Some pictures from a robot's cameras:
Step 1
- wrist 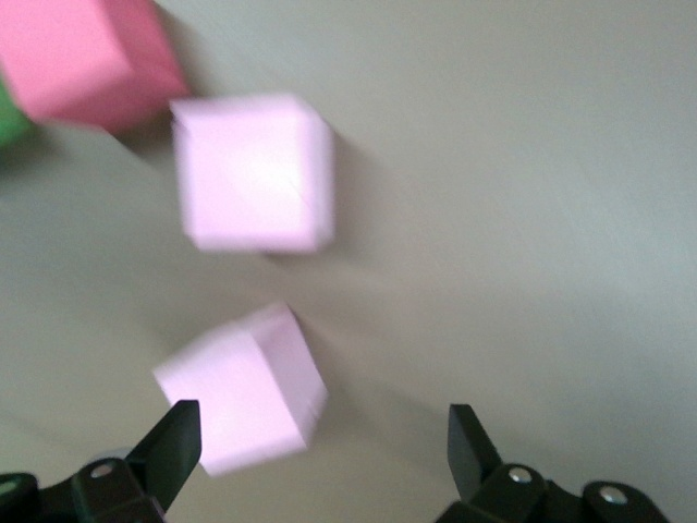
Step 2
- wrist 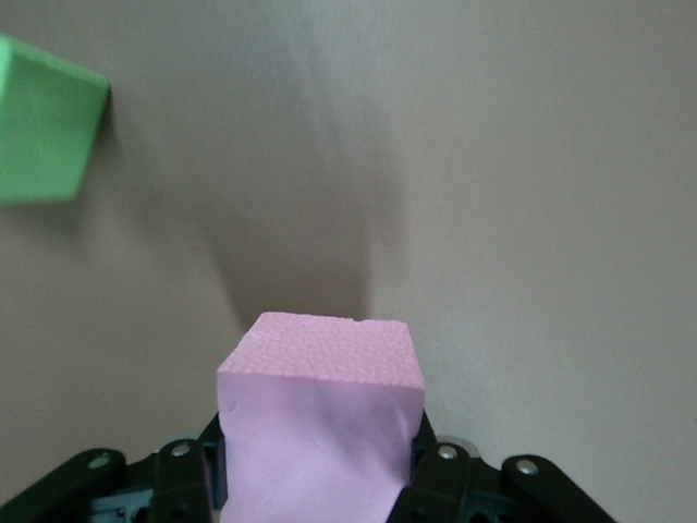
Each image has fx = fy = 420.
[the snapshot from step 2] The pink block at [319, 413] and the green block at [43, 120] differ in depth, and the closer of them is the pink block.
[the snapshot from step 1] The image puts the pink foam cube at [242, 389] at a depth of 21.4 centimeters.
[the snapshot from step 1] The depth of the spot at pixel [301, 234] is 19.9 centimeters.
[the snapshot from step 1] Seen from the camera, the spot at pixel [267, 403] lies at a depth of 21.5 centimeters.
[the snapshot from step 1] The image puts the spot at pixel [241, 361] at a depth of 21.2 centimeters.
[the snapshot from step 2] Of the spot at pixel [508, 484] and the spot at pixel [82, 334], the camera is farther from the spot at pixel [82, 334].
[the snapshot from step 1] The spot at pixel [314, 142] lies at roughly 19.7 centimeters from the camera.
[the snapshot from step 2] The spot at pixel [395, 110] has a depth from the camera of 20.5 centimeters.
